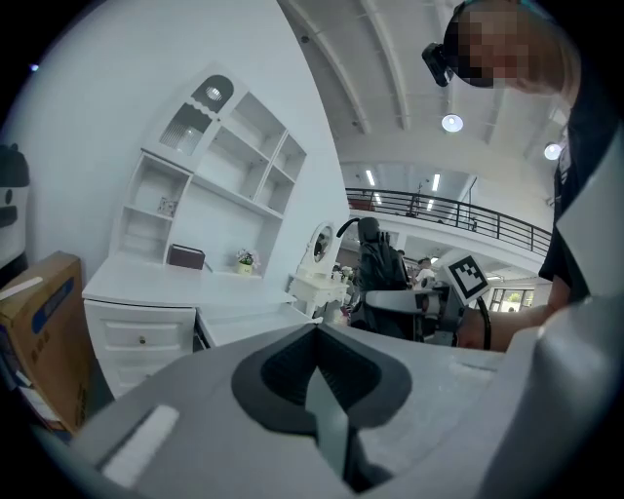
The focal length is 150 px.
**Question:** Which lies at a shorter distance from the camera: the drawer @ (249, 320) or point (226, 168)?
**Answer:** The drawer @ (249, 320).

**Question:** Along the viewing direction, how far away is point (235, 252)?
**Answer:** 112.0 centimeters.

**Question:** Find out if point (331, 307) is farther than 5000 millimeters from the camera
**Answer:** No.

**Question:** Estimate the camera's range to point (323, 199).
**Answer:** 190.0 centimeters.

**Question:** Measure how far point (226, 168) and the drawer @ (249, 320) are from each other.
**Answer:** 101.3 centimeters.

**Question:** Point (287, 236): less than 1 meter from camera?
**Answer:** No.

